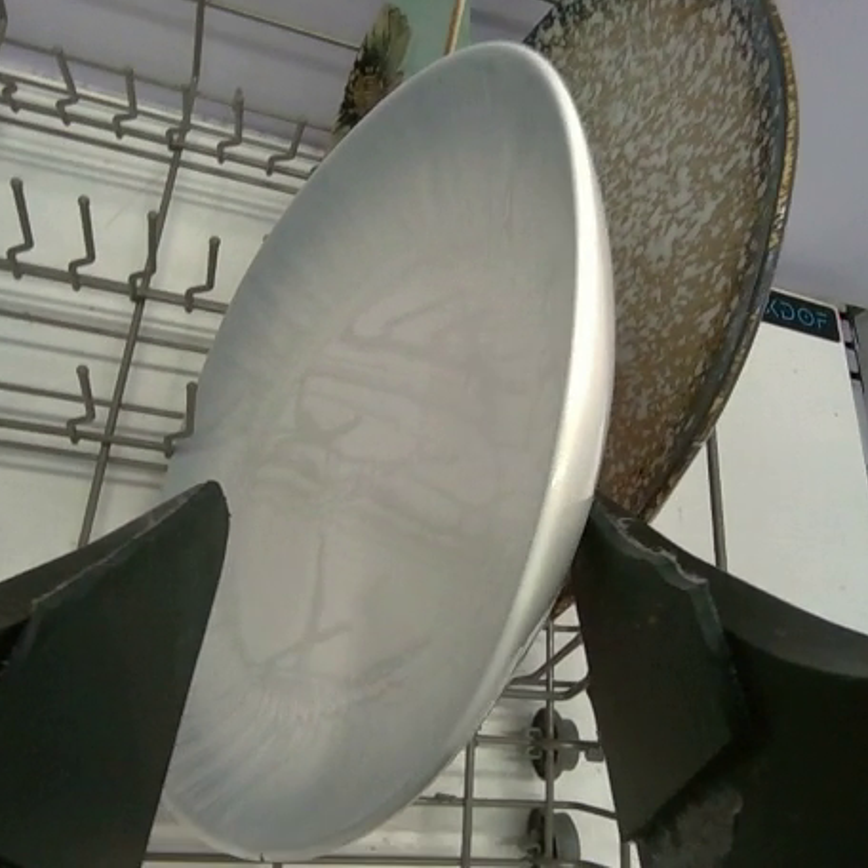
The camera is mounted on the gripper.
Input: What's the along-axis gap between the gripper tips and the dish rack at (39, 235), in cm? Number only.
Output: 25.2
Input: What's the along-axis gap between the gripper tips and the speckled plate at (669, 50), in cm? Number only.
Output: 18.0
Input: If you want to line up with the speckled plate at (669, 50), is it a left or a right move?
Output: right
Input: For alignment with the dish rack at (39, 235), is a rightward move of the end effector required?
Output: nope
